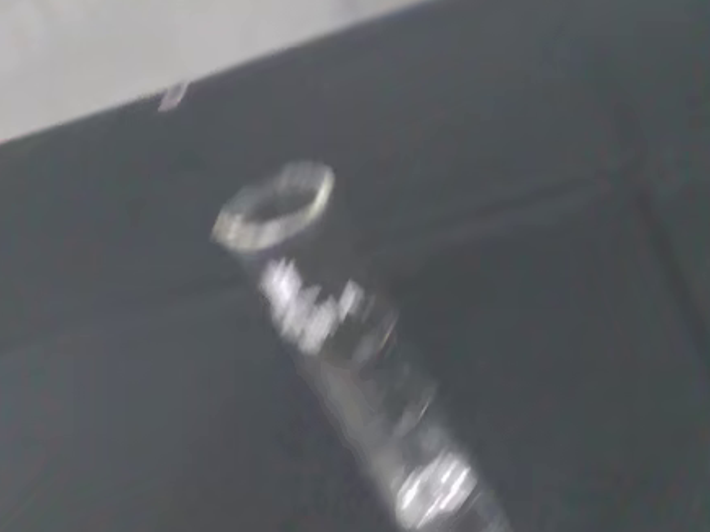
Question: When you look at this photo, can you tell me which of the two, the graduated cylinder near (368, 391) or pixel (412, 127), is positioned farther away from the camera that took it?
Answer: The farther one is pixel (412, 127).

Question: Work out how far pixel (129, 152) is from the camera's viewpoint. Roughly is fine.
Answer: About 81cm from the camera.

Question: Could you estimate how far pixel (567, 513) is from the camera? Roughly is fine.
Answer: 38cm.

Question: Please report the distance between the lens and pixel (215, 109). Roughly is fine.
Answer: About 81cm.

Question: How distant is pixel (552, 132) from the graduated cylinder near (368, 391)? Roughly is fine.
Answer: 38cm or so.

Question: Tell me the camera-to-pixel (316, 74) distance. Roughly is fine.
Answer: It's roughly 79cm from the lens.

